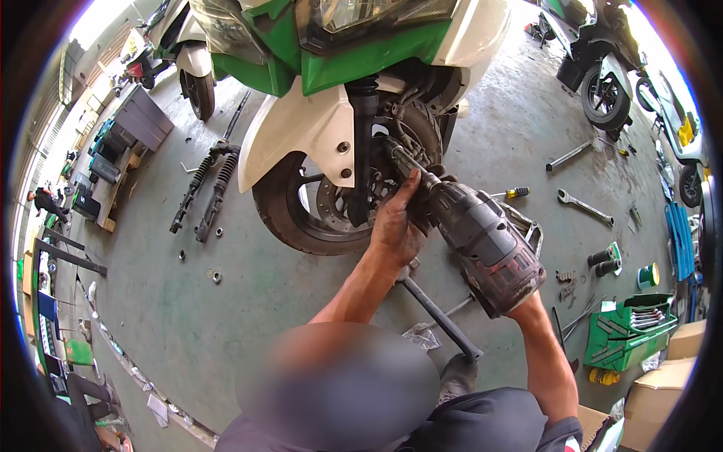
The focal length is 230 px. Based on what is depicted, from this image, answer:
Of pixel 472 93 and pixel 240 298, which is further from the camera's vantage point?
pixel 472 93

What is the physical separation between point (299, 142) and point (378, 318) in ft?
1.648

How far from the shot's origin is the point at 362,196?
42.5 centimetres

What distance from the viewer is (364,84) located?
0.275m

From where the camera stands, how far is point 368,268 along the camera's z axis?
0.302m

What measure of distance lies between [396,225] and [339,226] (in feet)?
0.824

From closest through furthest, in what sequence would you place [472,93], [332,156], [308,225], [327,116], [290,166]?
[327,116] < [332,156] < [290,166] < [308,225] < [472,93]

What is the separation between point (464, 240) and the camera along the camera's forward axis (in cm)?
20.5

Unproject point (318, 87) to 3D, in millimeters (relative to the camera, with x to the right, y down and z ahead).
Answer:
(-43, -138, 181)

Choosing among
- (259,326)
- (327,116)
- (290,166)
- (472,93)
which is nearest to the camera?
(327,116)

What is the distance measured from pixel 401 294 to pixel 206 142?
3.971 ft

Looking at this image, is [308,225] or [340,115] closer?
[340,115]

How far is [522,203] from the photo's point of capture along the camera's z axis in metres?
0.659

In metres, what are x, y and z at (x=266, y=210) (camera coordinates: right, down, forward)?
(-0.190, -0.048, 0.421)

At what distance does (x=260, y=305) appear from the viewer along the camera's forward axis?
671mm

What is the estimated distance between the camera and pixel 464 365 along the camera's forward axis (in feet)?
1.669

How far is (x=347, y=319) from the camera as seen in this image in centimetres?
30.5

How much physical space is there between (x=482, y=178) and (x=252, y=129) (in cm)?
71.6

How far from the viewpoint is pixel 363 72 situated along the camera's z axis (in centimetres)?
16.9

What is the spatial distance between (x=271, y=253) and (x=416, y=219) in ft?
1.810

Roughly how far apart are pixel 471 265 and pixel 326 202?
1.048 ft

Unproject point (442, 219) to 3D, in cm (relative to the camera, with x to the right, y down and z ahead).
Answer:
(8.2, -1.7, 23.3)

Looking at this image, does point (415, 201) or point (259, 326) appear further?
point (259, 326)
